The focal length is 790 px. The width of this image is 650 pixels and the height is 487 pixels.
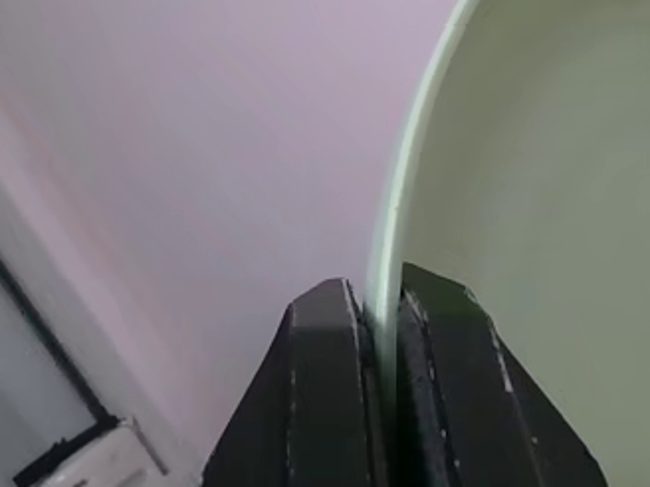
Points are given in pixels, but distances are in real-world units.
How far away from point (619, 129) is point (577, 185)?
15 millimetres

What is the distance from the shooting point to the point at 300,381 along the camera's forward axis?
7.2 cm

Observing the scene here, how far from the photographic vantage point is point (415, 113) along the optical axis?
9.4 cm

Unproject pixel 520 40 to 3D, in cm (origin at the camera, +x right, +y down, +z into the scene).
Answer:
(3.0, -3.2, 12.3)

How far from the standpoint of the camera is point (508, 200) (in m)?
0.123

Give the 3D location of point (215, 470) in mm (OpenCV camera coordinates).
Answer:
(-9, 19, 66)

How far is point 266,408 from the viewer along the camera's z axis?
71 mm

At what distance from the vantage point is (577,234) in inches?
5.13

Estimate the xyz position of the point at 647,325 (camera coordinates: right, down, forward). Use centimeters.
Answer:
(5.5, 1.4, 13.4)

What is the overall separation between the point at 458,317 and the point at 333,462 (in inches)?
0.86

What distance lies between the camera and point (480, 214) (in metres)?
0.118

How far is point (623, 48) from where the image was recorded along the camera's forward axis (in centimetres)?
13.8

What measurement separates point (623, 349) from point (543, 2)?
0.191 feet

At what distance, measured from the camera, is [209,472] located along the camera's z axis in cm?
6.6

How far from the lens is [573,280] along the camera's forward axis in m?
0.129

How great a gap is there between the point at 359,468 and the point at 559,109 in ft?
0.281
